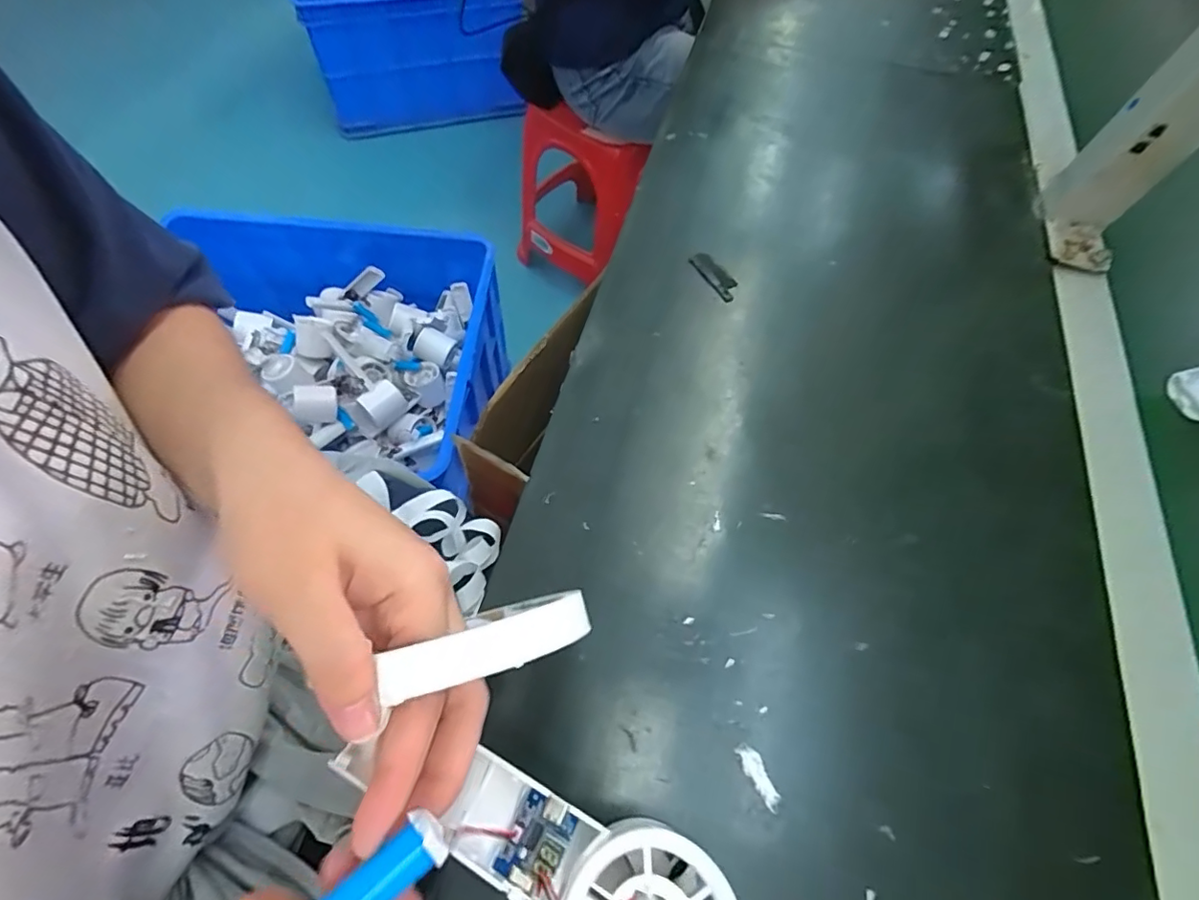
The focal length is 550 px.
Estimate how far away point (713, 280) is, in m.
0.377
